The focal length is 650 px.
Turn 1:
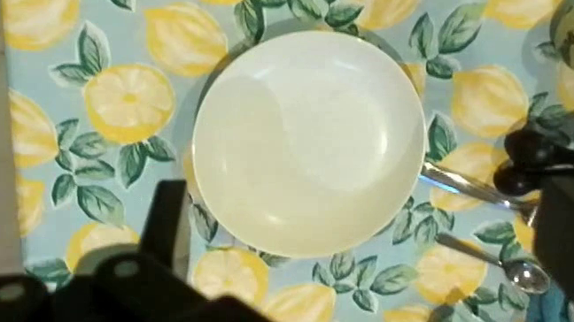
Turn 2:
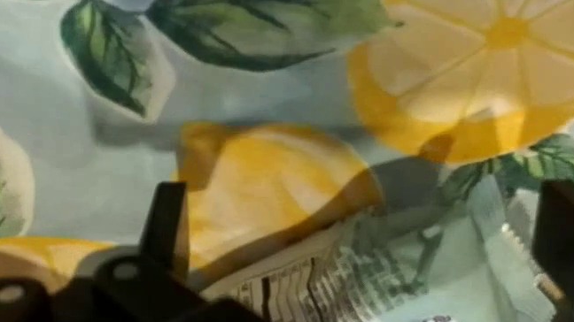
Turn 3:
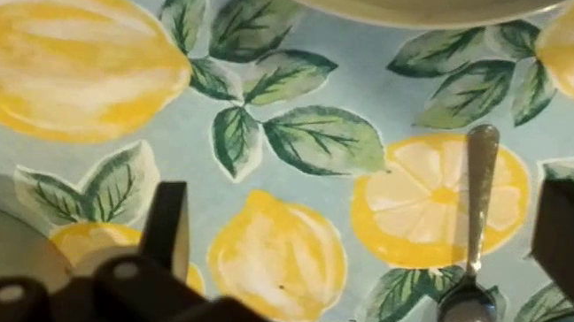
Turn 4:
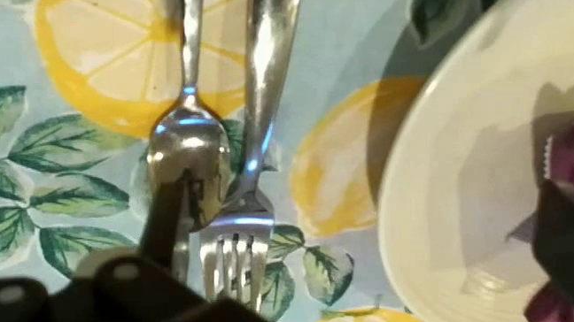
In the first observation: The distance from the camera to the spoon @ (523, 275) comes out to 702 millimeters.
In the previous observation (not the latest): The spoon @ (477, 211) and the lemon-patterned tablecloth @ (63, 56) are 186 millimeters apart.
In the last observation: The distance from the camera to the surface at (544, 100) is 243 millimeters.
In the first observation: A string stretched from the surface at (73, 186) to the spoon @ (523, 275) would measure 466 millimeters.
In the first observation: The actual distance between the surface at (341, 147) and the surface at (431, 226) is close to 135 millimeters.
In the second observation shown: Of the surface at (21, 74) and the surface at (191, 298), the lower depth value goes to the surface at (191, 298).
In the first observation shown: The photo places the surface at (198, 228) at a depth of 628 millimeters.
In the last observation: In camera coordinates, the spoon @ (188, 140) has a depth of 225 millimeters.
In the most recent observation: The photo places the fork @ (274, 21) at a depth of 198 millimeters.
